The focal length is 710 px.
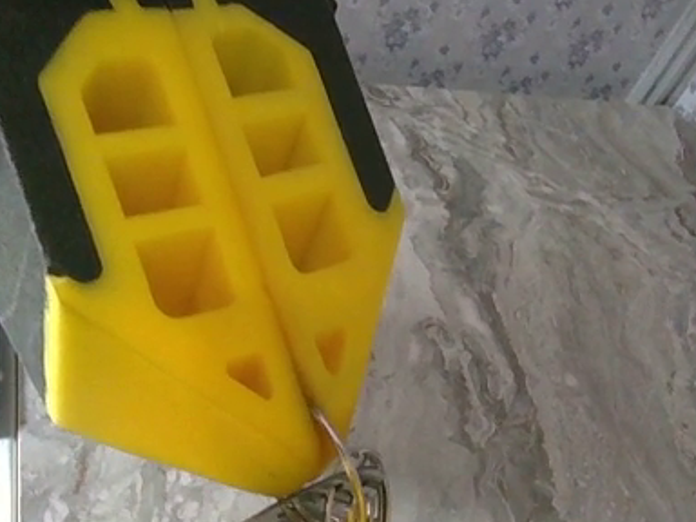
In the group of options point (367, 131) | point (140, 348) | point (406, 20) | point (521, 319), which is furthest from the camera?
point (406, 20)

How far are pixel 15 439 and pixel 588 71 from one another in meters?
0.757

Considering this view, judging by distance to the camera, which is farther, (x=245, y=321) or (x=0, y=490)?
(x=0, y=490)

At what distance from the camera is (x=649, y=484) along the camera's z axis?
45.9 cm

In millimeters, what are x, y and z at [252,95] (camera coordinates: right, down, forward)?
(-13, -22, 97)

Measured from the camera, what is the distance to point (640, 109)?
0.841 m

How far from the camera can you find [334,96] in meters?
0.103

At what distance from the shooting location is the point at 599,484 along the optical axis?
44.7 centimetres

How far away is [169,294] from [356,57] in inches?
27.73

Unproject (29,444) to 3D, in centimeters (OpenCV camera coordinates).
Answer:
(-16.9, 9.7, 35.6)

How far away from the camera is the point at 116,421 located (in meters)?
0.090

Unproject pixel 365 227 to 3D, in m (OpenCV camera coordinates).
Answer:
(0.002, -0.005, 0.099)

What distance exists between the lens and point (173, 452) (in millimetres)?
92

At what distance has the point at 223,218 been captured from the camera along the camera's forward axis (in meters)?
0.089

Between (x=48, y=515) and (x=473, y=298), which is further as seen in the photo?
(x=473, y=298)

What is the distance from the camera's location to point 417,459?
1.383 ft

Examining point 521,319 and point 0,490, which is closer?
point 0,490

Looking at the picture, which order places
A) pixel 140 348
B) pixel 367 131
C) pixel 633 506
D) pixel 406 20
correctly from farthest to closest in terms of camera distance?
pixel 406 20 > pixel 633 506 > pixel 367 131 > pixel 140 348

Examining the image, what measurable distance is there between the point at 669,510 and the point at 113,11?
0.466 meters

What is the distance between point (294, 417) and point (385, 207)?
0.033m

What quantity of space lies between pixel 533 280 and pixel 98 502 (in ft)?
1.216

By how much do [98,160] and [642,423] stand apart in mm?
488

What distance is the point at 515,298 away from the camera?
21.63 inches
